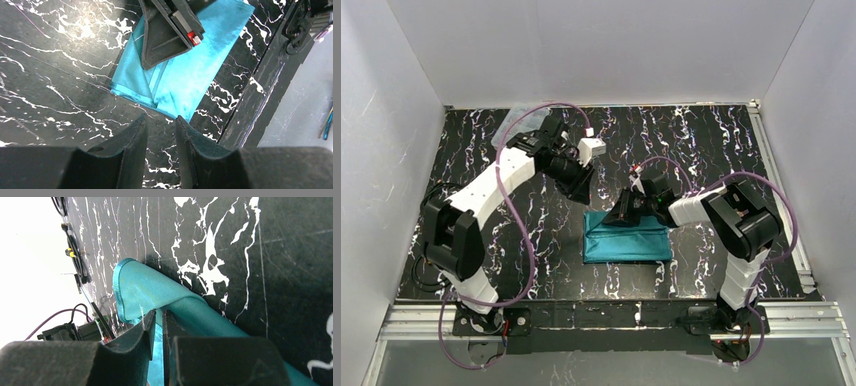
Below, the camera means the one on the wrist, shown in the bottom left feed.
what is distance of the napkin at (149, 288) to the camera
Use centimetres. 13.9 centimetres
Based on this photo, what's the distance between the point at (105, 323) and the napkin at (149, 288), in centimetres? 36.5 centimetres
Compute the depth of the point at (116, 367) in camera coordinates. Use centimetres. 4.9 centimetres
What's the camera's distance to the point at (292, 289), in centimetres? 6.9 centimetres
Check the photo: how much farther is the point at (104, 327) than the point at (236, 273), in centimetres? 38.0 centimetres
